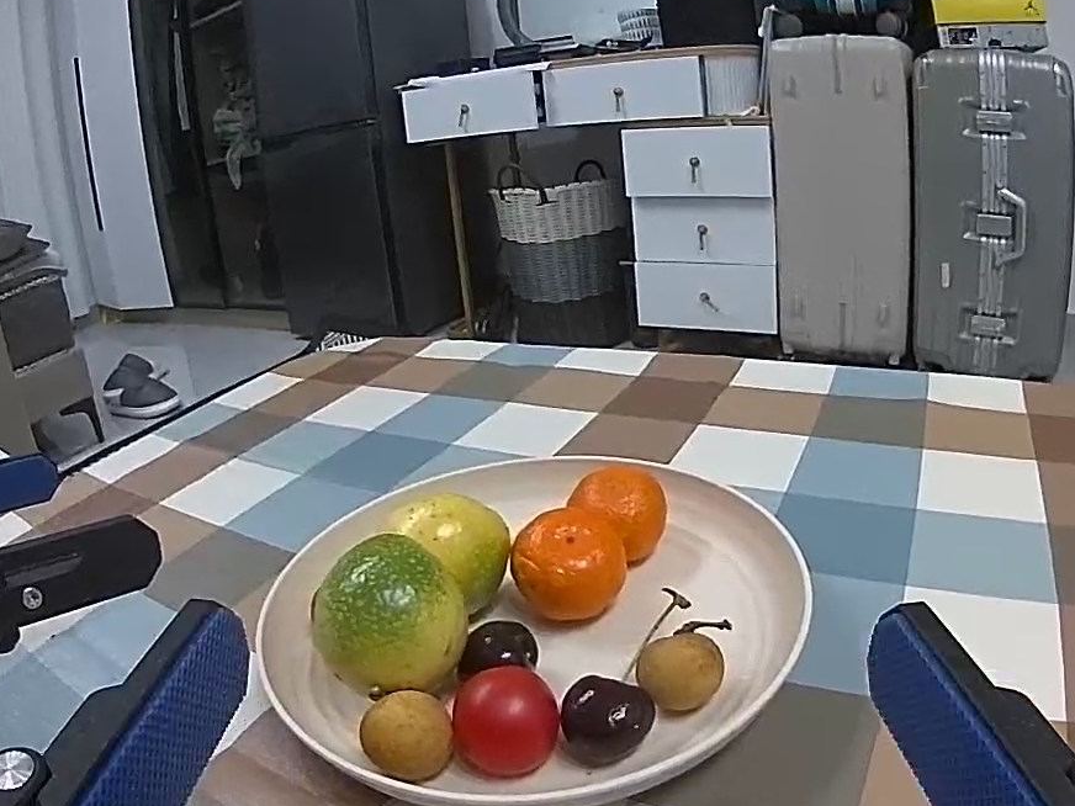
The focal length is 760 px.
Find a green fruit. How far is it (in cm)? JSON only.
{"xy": [388, 618], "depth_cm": 21.0}
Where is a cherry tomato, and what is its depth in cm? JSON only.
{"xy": [506, 708], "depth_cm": 20.0}
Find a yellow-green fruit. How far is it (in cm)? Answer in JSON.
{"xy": [402, 735], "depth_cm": 19.5}
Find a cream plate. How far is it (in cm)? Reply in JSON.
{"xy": [724, 551], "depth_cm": 29.8}
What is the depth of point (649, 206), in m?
1.71
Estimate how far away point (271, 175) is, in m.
2.25
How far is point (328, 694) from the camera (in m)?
0.24
